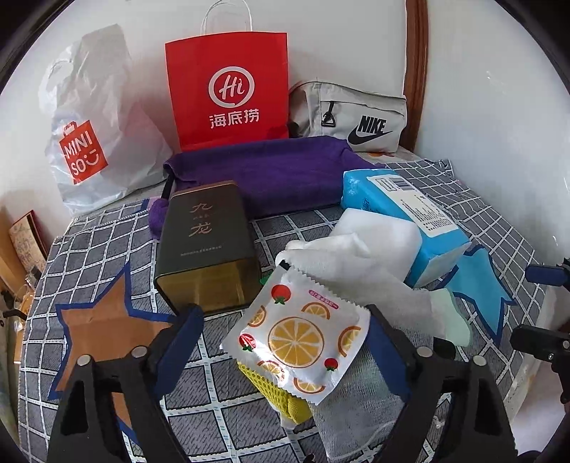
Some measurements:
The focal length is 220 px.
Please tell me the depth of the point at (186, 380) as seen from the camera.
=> 13.4 cm.
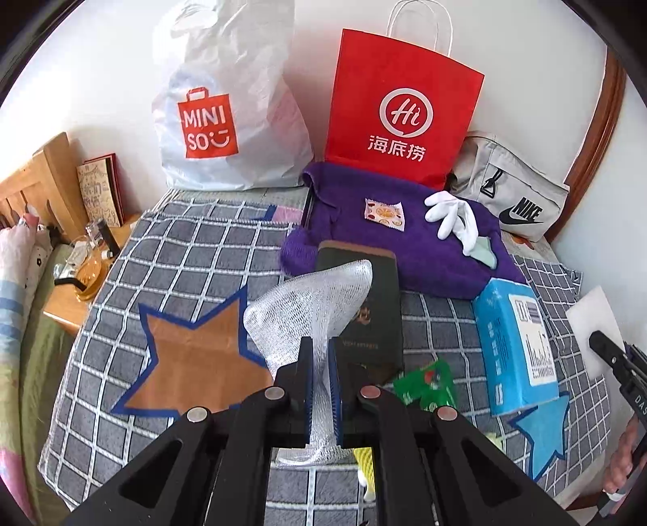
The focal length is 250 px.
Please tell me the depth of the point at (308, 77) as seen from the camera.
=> 33.9 cm.
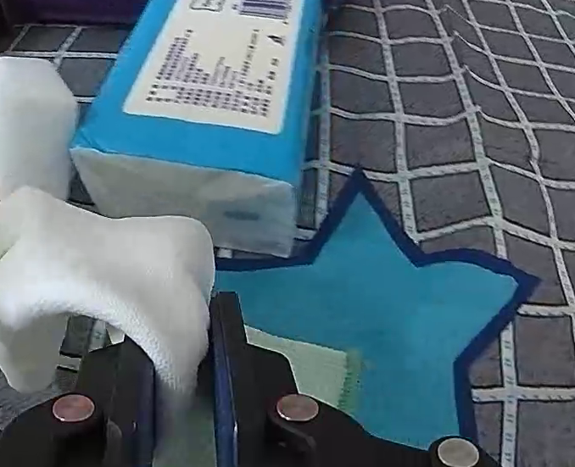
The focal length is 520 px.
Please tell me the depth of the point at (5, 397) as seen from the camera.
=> 18.2 cm.
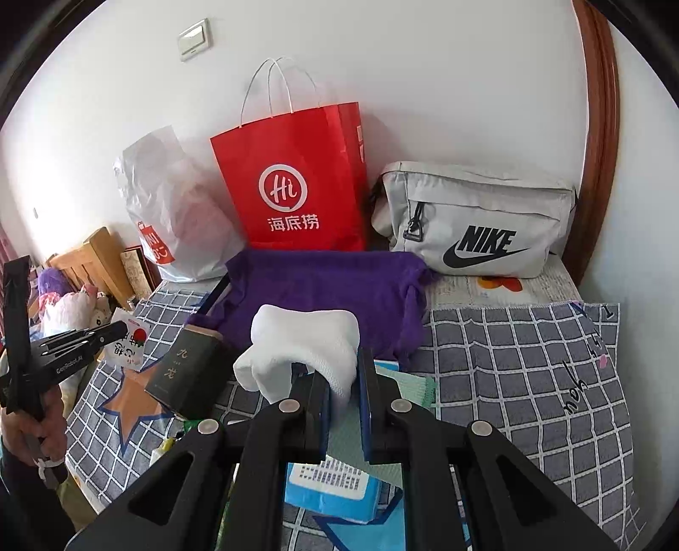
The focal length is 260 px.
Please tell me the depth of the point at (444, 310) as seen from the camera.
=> 35.6 cm.
